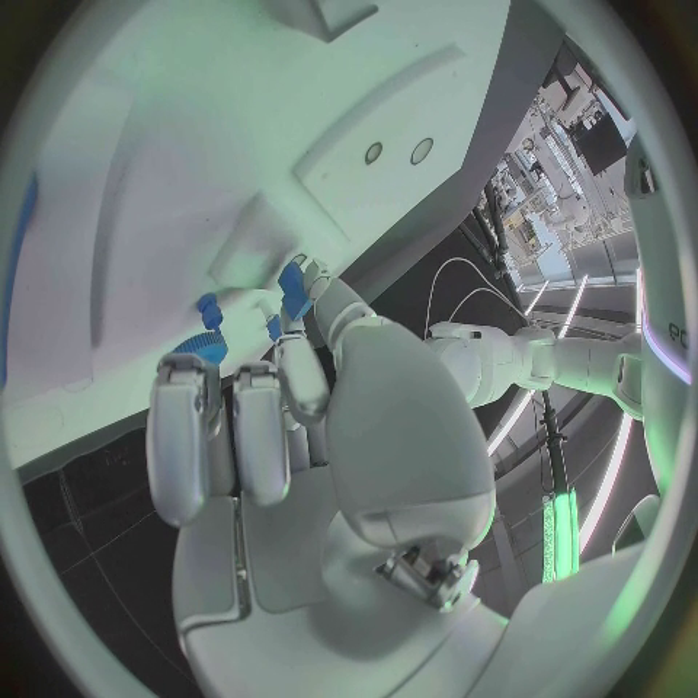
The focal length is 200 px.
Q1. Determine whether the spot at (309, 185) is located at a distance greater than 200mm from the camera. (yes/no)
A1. No.

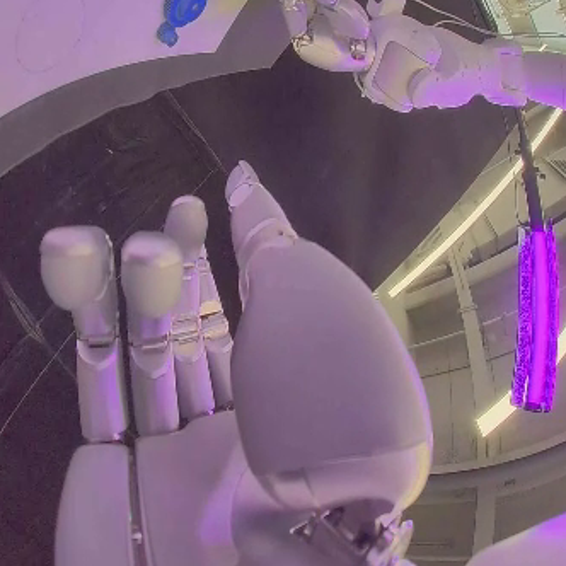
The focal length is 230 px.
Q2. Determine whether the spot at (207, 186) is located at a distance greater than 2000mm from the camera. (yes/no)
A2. No.

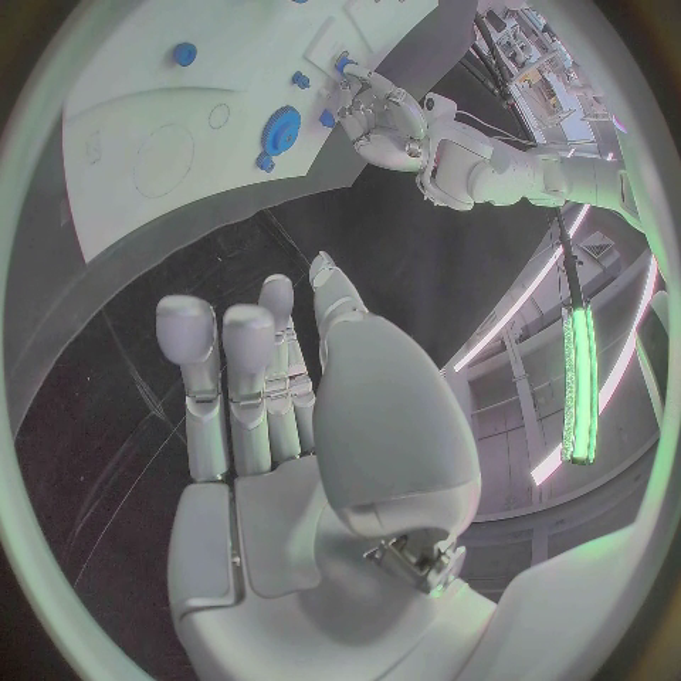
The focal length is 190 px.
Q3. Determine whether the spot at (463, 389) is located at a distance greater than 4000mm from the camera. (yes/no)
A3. No.

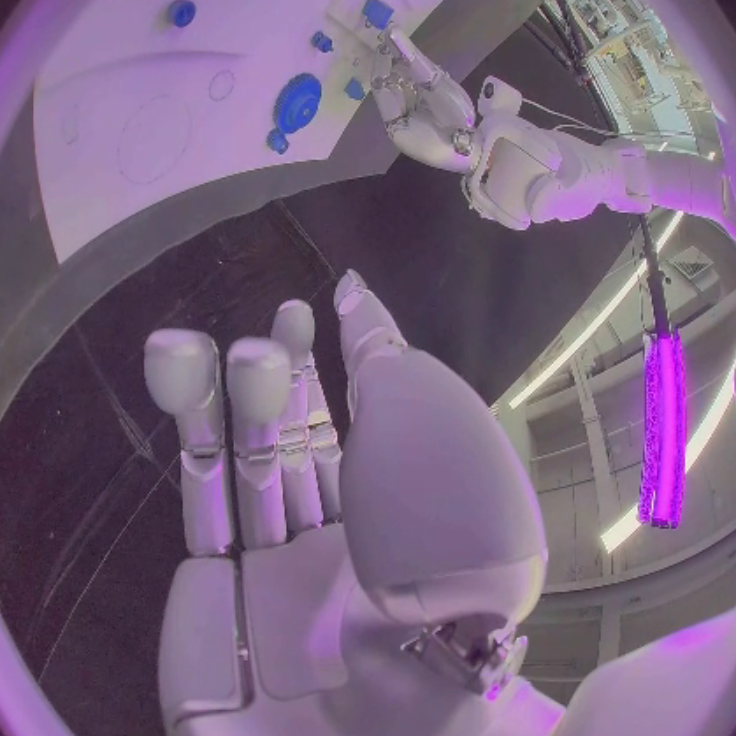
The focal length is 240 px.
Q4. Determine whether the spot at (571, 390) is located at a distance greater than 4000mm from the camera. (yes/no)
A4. No.

